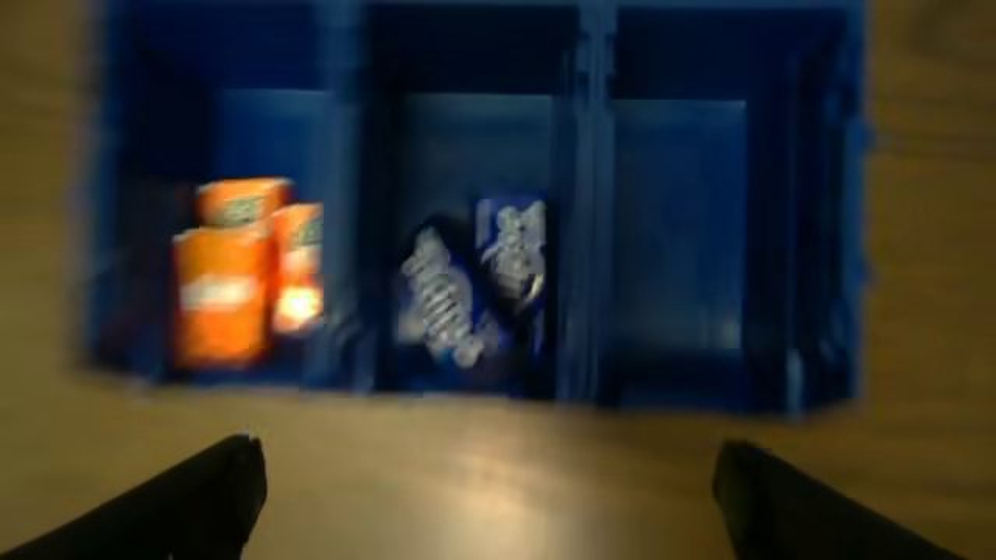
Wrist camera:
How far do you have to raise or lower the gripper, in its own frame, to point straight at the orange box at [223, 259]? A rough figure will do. 3 centimeters down.
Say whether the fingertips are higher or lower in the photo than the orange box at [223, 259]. Lower.
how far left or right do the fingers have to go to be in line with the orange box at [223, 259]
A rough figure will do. 13 centimeters left.
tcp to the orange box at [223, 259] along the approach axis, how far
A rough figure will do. 14 centimeters.
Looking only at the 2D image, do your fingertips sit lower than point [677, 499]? No.
